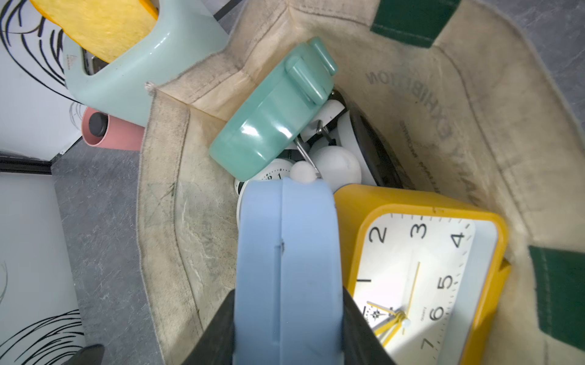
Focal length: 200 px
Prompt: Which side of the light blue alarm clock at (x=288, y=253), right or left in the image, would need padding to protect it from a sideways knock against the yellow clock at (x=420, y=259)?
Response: right

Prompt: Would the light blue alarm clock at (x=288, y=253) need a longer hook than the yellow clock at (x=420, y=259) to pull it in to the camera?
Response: no

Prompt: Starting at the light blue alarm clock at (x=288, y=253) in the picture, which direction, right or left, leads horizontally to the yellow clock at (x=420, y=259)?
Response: right

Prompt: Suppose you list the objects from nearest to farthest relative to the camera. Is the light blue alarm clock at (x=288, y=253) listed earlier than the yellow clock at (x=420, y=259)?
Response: yes

